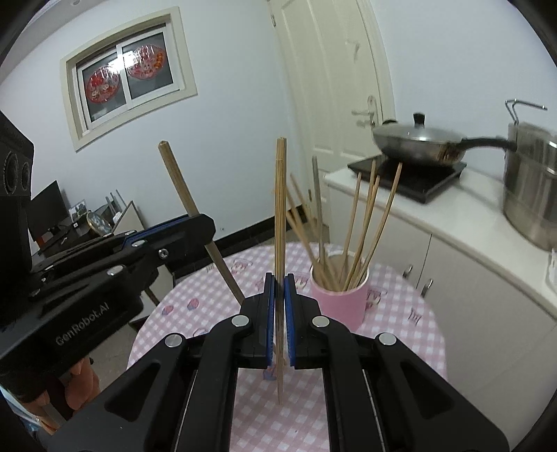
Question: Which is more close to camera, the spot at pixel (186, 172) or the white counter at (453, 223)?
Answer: The white counter at (453, 223).

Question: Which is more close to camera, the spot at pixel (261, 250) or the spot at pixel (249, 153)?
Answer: The spot at pixel (261, 250).

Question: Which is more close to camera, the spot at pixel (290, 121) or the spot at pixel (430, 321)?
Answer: The spot at pixel (430, 321).

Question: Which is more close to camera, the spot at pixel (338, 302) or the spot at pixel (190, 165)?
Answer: The spot at pixel (338, 302).

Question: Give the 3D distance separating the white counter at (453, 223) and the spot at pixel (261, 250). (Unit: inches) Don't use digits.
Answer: Fifteen inches.

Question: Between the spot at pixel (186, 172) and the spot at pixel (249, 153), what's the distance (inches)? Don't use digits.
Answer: Sixteen inches.

